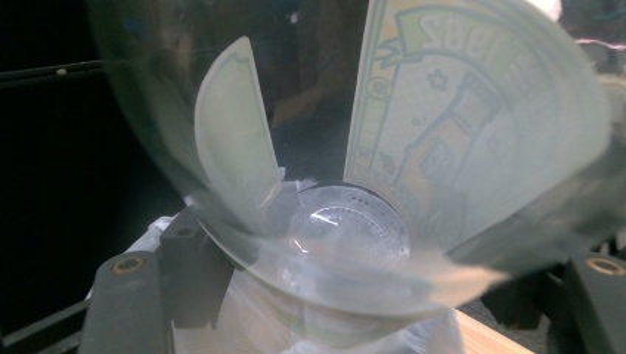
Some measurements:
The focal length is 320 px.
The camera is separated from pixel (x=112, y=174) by 41.0 in.
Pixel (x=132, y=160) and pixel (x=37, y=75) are 13.0 in apart.
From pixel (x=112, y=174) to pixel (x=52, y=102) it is 10.3 in.
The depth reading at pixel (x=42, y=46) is 33.8 in.
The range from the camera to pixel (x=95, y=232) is 41.3 in.
